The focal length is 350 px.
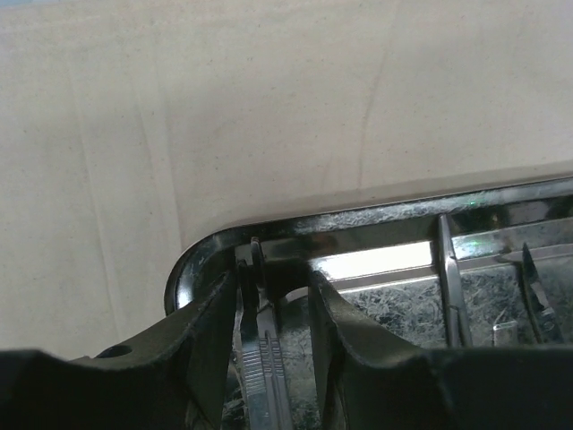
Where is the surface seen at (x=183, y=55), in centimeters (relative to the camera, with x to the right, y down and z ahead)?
(-4.2, -6.3, 13.5)

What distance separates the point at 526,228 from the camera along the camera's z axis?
0.513ft

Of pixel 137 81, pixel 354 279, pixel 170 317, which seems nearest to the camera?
pixel 170 317

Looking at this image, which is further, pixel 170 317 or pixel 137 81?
pixel 137 81

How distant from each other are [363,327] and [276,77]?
101 mm

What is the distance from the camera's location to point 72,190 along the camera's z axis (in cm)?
14.2

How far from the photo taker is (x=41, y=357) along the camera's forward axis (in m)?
0.034

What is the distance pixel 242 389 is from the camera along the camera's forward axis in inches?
6.39

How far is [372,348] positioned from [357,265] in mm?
85

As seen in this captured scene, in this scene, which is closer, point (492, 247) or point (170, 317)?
point (170, 317)

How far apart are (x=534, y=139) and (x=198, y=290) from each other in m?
0.159

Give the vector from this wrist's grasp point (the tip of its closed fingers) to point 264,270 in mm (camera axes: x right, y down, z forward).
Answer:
(-4, -2, 4)

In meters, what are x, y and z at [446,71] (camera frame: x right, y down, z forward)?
(0.063, -0.060, 0.141)

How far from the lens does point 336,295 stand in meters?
0.112

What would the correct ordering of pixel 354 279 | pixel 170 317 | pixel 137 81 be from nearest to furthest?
1. pixel 170 317
2. pixel 137 81
3. pixel 354 279

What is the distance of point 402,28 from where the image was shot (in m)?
0.137

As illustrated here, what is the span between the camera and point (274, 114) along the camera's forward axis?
14.1cm

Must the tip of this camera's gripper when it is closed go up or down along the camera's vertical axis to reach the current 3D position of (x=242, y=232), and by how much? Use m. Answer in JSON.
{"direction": "up", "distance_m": 0.018}

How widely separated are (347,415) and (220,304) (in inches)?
2.27

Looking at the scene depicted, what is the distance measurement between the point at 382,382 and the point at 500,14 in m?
0.156

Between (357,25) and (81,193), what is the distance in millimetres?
130

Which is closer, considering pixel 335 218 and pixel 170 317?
pixel 170 317

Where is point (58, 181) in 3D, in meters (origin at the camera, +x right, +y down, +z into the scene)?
(-0.096, -0.015, 0.141)

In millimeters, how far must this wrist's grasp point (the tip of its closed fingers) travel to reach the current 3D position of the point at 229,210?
33

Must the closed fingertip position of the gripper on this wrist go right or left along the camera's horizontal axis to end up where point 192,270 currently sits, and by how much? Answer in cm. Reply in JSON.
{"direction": "left", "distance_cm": 3.4}

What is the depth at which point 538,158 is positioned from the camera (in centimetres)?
15.1

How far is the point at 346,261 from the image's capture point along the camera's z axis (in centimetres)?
15.4
